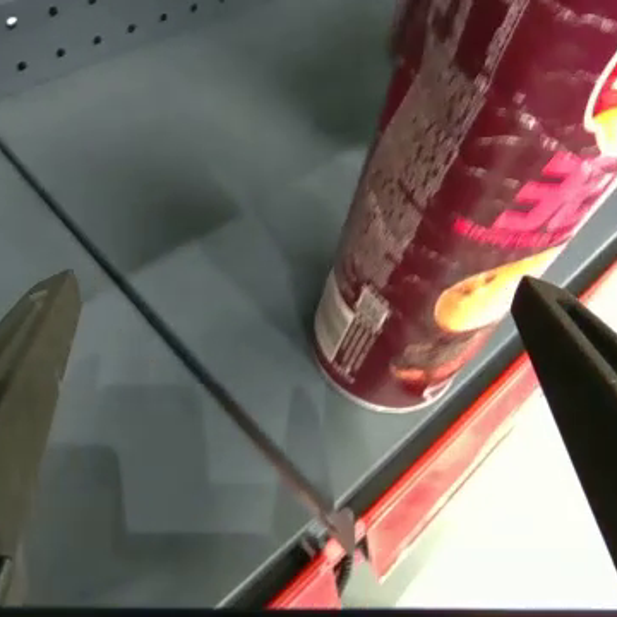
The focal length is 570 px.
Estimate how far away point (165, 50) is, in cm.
38.3
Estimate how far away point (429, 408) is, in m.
0.243
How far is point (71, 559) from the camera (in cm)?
19.2
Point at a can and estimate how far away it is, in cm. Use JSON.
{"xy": [539, 86], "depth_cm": 11.5}
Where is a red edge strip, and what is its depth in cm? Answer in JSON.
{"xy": [424, 489], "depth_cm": 24.0}
